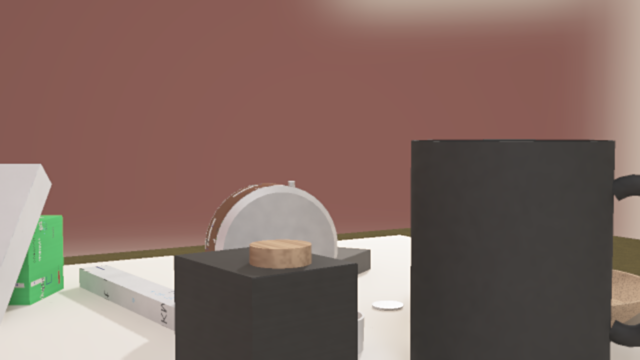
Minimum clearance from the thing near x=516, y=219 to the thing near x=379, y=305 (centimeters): 9.4 cm
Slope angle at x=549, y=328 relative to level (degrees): 90°
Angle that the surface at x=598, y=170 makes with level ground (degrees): 90°
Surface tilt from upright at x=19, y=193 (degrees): 43°
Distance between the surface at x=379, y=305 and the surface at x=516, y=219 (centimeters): 20.9 cm
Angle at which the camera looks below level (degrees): 4°
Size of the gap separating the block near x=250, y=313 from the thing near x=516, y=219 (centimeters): 5.0 cm
